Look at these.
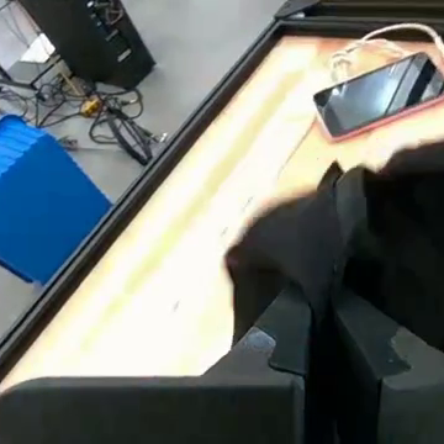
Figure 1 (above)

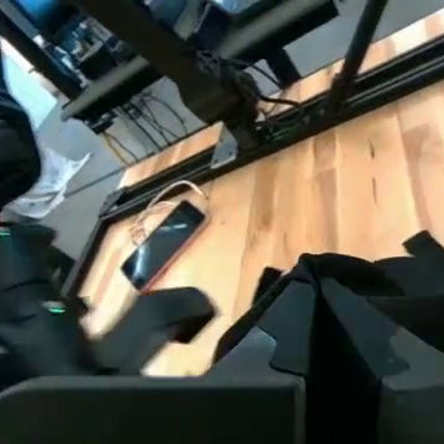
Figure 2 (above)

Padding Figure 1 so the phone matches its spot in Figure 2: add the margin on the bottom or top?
top

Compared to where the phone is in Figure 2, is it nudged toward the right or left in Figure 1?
right

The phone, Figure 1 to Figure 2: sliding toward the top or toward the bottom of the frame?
toward the bottom

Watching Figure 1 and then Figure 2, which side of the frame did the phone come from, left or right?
right

